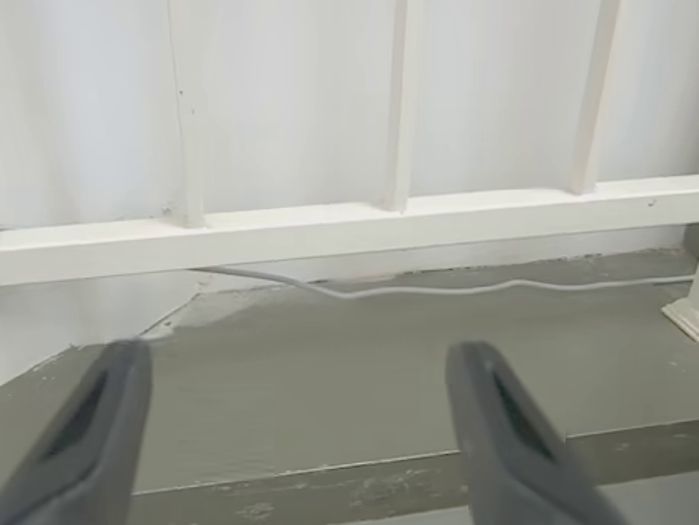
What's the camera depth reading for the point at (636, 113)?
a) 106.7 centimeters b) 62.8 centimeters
a

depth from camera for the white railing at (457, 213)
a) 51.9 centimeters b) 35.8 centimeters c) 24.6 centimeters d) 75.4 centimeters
d

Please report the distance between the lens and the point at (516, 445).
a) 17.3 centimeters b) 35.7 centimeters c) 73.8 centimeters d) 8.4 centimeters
d

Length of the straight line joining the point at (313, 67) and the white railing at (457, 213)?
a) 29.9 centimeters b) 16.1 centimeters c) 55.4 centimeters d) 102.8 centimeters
a

